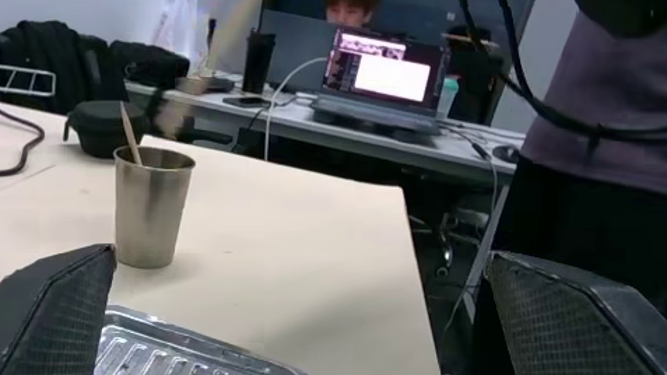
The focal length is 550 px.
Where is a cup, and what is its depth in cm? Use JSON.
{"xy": [150, 189], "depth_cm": 40.6}
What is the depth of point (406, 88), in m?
1.514
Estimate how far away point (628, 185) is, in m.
0.852
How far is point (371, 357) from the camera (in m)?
0.374
